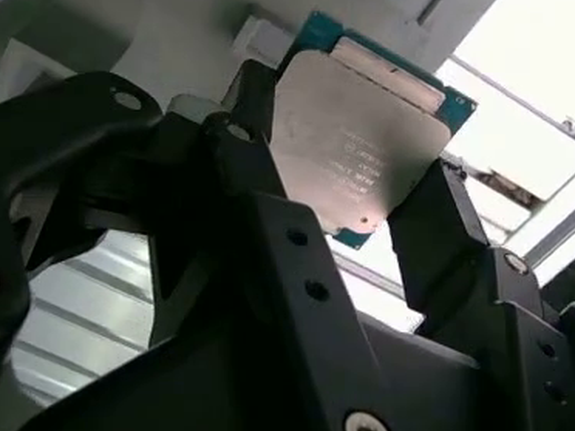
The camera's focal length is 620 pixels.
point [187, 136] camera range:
11.3 cm.
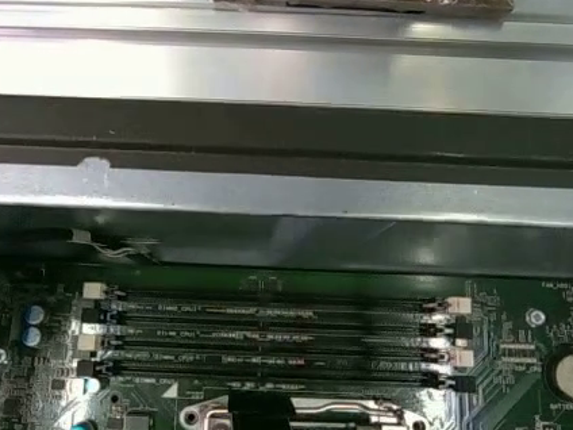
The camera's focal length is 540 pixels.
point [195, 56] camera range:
26.7 cm.
